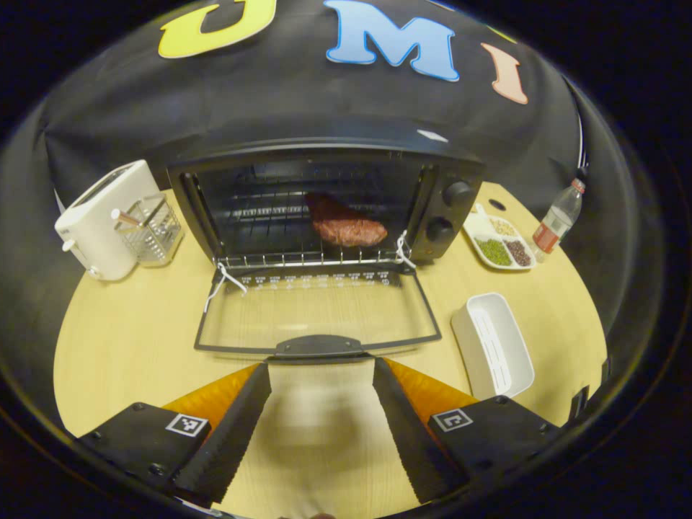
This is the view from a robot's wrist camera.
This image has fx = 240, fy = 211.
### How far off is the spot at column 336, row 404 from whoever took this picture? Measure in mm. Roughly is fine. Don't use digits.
Two hundred two millimetres.

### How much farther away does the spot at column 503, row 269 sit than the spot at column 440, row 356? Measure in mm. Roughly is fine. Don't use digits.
One hundred seven millimetres.

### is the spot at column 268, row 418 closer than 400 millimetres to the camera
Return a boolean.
True

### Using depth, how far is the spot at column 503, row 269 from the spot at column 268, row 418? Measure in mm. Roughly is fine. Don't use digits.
Four hundred forty-four millimetres.

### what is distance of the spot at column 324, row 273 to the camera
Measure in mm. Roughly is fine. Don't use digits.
Three hundred twenty-five millimetres.

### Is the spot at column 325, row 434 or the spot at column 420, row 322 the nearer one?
The spot at column 325, row 434.

